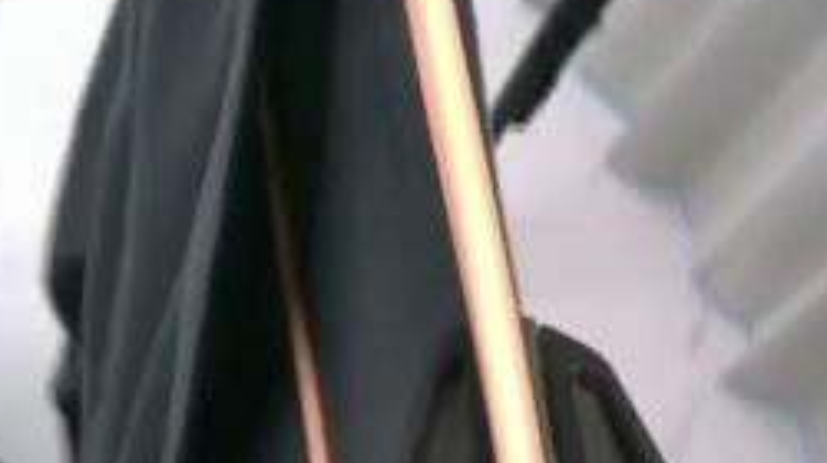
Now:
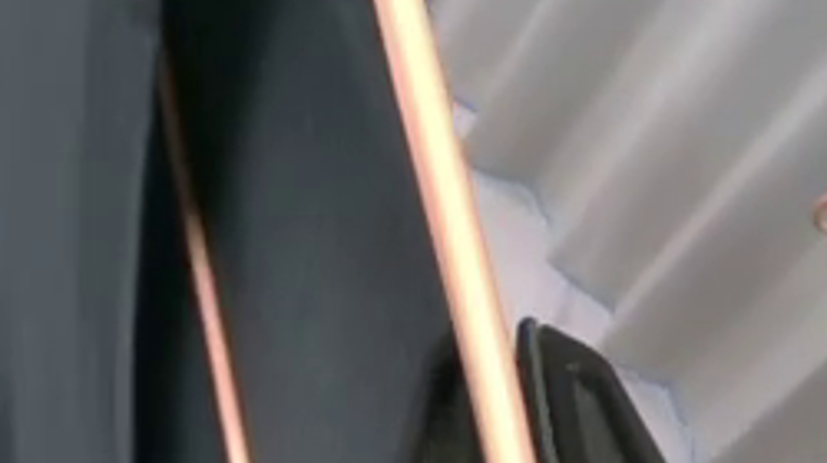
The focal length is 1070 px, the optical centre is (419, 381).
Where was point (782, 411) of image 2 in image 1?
out of view
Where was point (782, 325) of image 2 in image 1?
out of view
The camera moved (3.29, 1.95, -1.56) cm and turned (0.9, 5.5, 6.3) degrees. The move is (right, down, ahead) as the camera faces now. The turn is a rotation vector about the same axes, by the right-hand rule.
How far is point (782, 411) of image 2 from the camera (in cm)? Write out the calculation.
Same point in image 1: out of view, so can't triangulate
Depth ≈ 144.9 cm
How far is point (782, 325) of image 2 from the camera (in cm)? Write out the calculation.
Same point in image 1: out of view, so can't triangulate
Depth ≈ 146.5 cm
